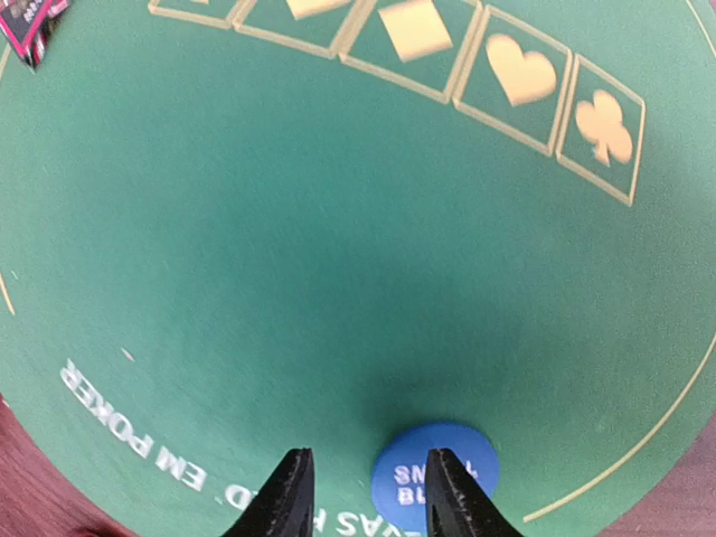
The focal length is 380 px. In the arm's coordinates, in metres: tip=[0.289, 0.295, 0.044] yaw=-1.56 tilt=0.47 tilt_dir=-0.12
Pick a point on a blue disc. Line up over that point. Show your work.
Blue disc: at (398, 472)
Where the gripper would land: (363, 428)
Error right in the image ≈ 0.012 m
Error up in the image ≈ -0.017 m
Image right, in the arm's axes = (cos(yaw), sin(yaw)) = (cos(-1.56), sin(-1.56)) = (0.011, -1.000)
Image up, in the arm's axes = (-sin(yaw), cos(yaw)) = (1.000, 0.011)
Move = error right * image right + error up * image up = 0.012 * (0.011, -1.000) + (-0.017) * (1.000, 0.011) = (-0.017, -0.012) m
Goal = tip + move = (0.289, 0.295) + (-0.017, -0.012) = (0.272, 0.283) m
Distance to move = sqrt((-0.017)^2 + (-0.012)^2) = 0.021 m
Lined up before the move (within 0.02 m)? 0.021 >= 0.02, so no
